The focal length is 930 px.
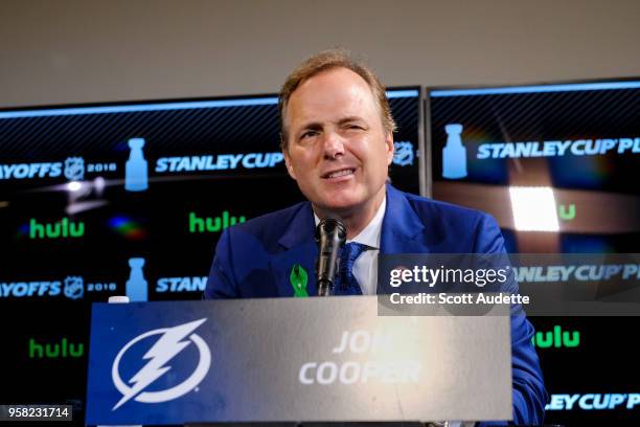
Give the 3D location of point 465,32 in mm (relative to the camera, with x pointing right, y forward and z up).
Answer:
(628, 4000, 777)

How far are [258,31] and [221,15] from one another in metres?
0.19

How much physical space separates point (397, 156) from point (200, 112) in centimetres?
85

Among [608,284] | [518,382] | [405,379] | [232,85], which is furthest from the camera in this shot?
[232,85]

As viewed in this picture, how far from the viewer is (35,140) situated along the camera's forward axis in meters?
3.93

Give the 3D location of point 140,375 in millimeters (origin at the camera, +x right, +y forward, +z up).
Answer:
(-258, 1338, -233)

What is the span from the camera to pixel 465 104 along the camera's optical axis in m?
3.73

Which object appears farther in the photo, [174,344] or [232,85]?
[232,85]

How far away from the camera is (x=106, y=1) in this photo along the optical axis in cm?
426

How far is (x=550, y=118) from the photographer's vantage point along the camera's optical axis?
12.1 feet

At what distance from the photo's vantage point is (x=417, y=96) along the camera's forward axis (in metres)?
3.74

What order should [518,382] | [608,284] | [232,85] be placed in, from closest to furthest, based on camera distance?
[518,382], [608,284], [232,85]

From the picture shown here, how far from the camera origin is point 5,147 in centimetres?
395

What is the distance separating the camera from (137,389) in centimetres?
133

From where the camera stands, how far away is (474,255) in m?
2.22

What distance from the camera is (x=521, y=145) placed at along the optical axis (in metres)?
3.69

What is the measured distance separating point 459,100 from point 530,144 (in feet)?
1.09

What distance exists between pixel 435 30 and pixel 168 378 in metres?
2.97

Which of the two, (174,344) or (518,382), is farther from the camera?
(518,382)

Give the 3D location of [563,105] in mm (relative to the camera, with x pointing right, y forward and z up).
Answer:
(962, 3674, 428)

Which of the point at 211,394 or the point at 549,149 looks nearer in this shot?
the point at 211,394

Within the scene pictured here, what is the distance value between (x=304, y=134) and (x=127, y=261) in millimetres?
1866

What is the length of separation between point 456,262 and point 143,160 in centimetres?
201
